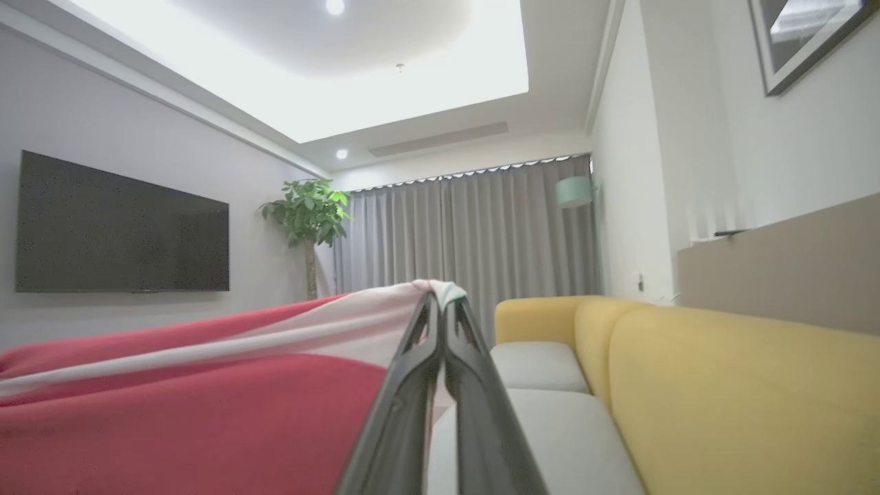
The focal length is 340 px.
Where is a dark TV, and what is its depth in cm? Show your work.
Location: (124, 226)
Opposite edges: (122, 176), (122, 292)
Size in the image = 292 - 176 = 116 px
Actual size ≈ 70.3 cm
Depth = focal length × actual size / size in the image = 340 × 70.3 / 116 = 206.1 cm
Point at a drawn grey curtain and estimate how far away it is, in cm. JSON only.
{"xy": [482, 234], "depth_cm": 361.3}
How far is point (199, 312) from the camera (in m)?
2.462
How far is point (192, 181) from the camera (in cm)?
249.3
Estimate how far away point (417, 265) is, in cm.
379.0
